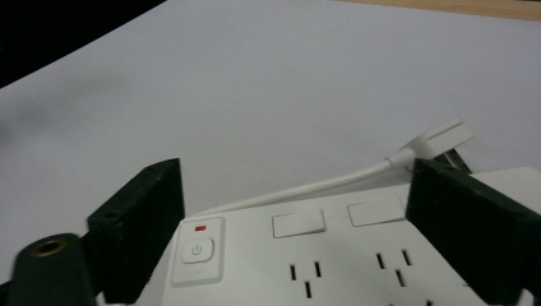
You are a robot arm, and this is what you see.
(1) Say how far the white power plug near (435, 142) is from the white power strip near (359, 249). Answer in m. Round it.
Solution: 0.08 m.
